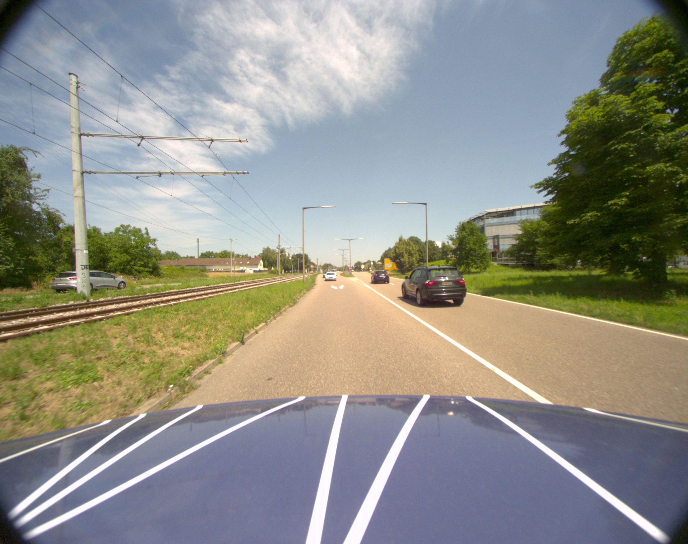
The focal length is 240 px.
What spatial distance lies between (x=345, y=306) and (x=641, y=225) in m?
11.9

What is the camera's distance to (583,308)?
7.89m

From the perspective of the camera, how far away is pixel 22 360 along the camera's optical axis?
10.2 ft

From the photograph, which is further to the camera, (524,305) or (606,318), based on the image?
(524,305)

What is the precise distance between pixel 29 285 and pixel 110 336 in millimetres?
21436

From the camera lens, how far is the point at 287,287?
18.2 meters

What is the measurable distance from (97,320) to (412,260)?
186 ft

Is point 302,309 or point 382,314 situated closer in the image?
point 382,314

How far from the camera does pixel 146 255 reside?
37210mm

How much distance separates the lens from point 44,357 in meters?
3.19

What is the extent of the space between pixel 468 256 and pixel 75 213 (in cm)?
4584

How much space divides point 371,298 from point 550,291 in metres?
9.72

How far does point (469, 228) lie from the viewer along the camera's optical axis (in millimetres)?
42310

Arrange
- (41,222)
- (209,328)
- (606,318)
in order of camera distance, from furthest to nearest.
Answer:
1. (41,222)
2. (606,318)
3. (209,328)

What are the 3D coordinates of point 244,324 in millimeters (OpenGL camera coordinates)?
(-2900, -1434, -6930)

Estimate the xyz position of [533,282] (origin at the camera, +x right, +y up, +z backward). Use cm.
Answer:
(1272, -51, -1629)

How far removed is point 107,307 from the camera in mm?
9110

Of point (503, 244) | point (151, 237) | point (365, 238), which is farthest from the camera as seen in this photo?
point (503, 244)

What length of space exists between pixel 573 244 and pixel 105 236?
49.0 meters

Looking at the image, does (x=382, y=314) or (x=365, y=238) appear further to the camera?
(x=365, y=238)

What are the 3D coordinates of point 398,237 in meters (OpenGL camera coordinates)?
(13.50, 9.29, -61.00)

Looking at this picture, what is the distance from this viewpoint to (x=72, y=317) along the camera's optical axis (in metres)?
7.76

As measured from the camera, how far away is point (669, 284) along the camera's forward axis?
31.1 feet
